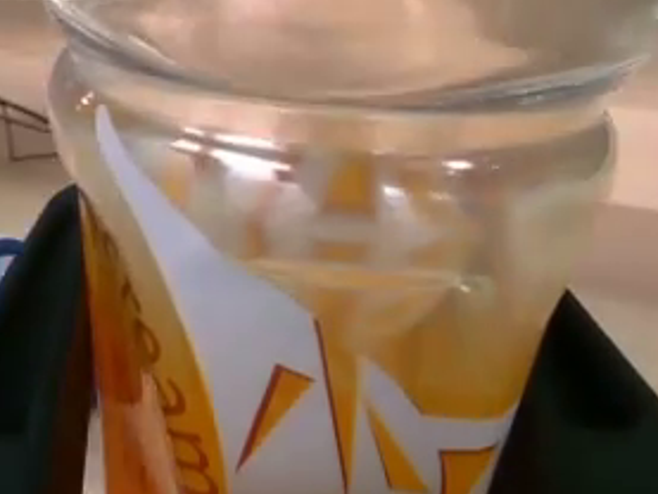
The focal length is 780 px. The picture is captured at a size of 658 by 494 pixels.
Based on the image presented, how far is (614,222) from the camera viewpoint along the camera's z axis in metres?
0.55

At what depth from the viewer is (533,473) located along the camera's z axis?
0.09 metres

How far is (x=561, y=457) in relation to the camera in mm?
83

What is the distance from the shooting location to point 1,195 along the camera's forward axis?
63.1cm

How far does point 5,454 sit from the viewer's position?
2.86 inches

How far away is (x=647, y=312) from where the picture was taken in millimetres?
459

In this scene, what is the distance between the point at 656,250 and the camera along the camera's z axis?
0.52 m
